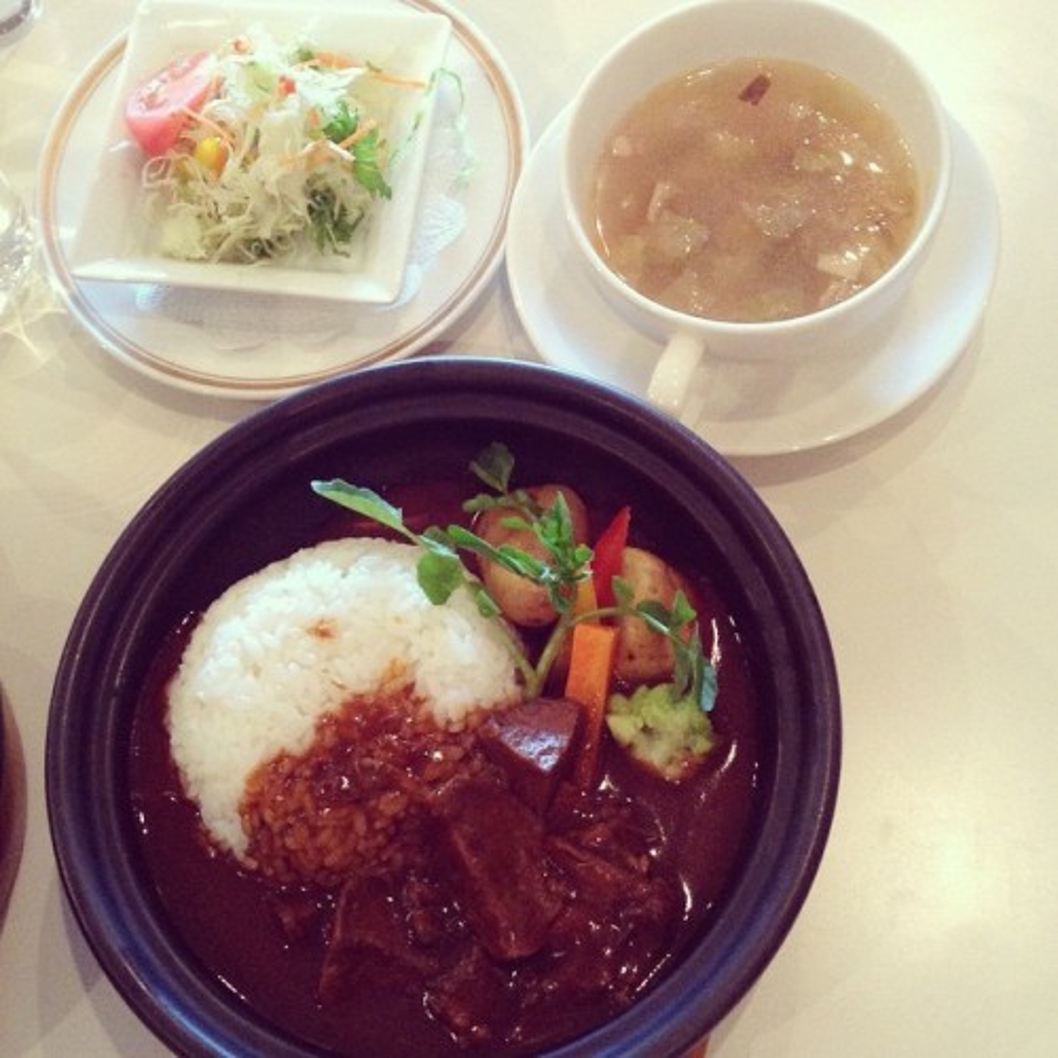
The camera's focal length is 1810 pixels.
The green herb garnish appears at a camera distance of 51.1 cm.
The braised beef chunk near (498, 864) appears at a camera distance of 49.4 cm.
The potato piece near (513, 585) appears at a camera distance of 53.6 cm.
The white round plate near (760, 388) appears at a camera distance of 57.9 cm.
